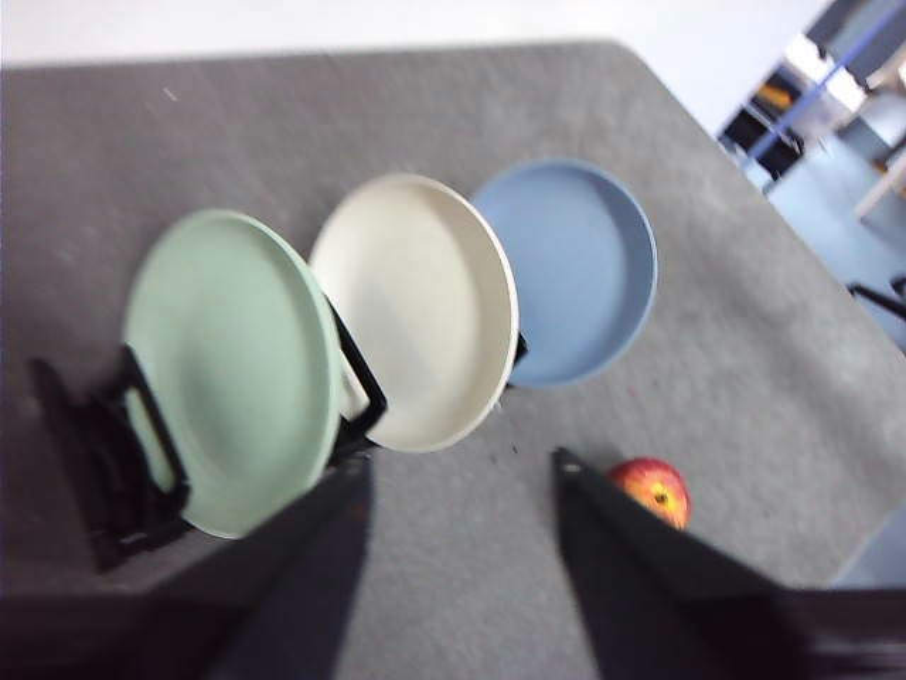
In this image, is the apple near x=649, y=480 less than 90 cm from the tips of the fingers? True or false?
True.
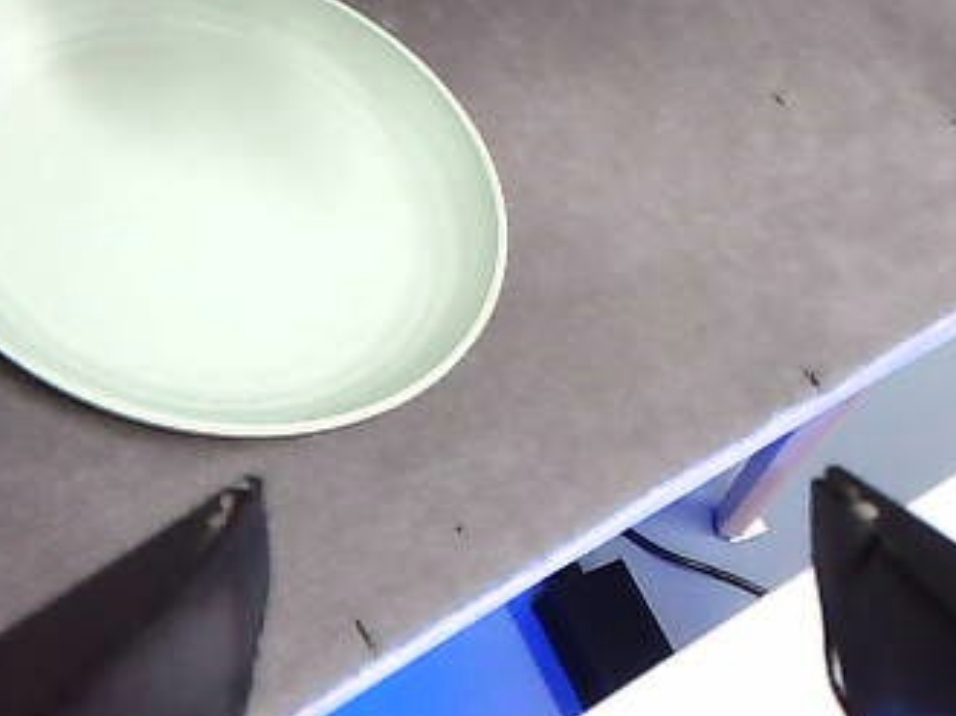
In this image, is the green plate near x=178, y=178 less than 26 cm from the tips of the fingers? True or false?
False.
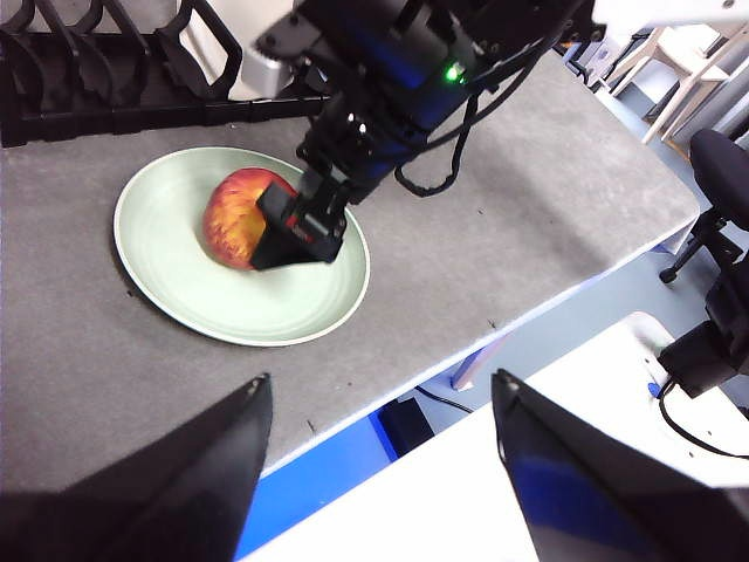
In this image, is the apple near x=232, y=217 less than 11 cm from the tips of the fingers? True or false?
False.
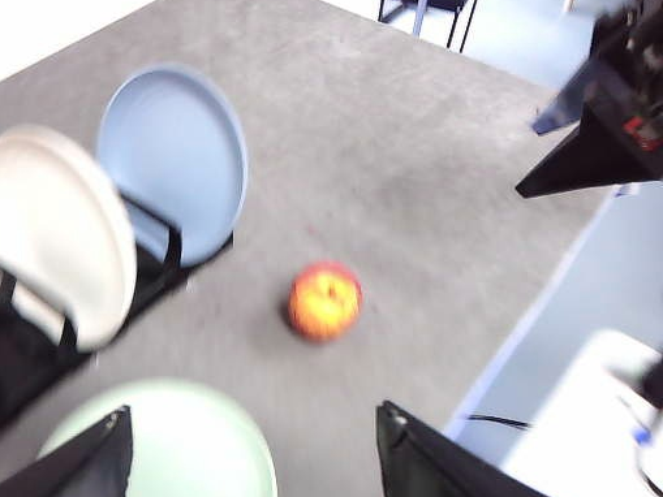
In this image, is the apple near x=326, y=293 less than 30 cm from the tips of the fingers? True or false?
False.
